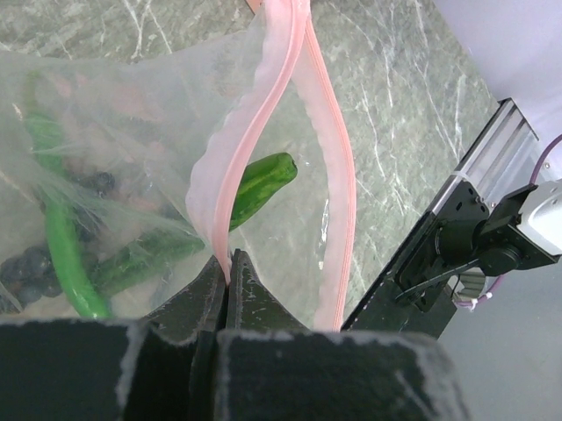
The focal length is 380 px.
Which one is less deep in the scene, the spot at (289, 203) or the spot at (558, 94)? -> the spot at (289, 203)
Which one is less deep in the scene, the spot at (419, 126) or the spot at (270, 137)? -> the spot at (270, 137)
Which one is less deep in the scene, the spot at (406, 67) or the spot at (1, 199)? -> the spot at (1, 199)
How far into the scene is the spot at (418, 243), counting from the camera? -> ~52.9 cm
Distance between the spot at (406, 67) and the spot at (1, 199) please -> ~52.3 cm
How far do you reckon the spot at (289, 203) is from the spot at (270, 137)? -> ~7.9 cm
